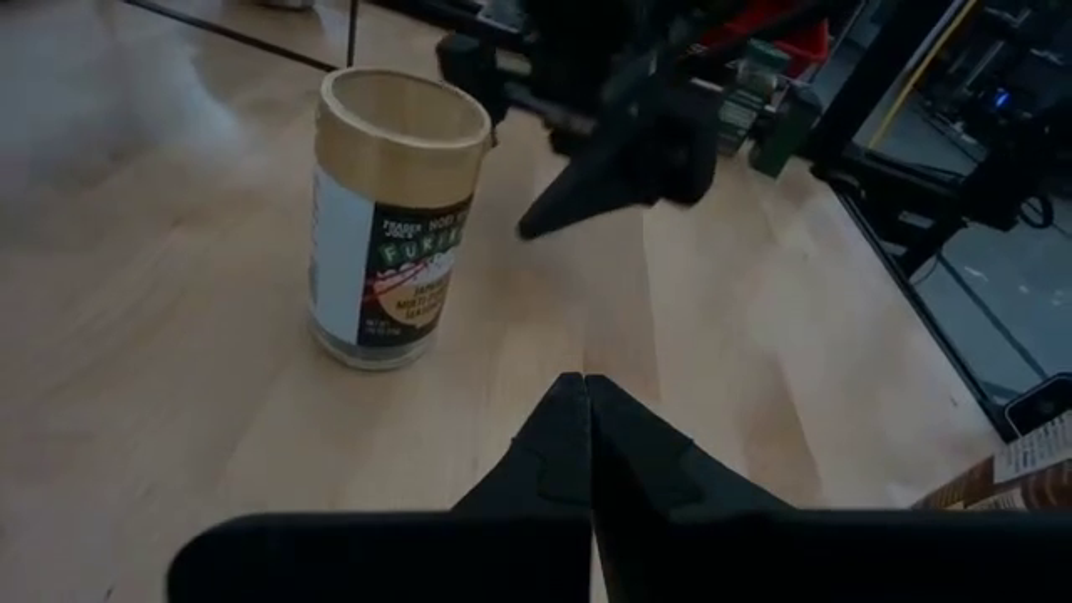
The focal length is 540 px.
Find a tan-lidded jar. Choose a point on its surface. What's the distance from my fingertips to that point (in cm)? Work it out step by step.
Where the fingertips would meet: pixel (589, 400), depth ≈ 11.0 cm
Tan-lidded jar: pixel (377, 201), depth ≈ 18.7 cm
Forward = object depth - fingertip depth = 18.7 - 11.0 = 7.7 cm
Right of the fingertips ≈ -6.6 cm
Down from the fingertips ≈ -5.5 cm
Total distance = √(forward² + right² + down²) = √(7.7² + (-6.6)² + (-5.5)²) = 11.5 cm
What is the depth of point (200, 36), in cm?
42.3
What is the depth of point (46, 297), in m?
0.218
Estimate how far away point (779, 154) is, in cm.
56.6
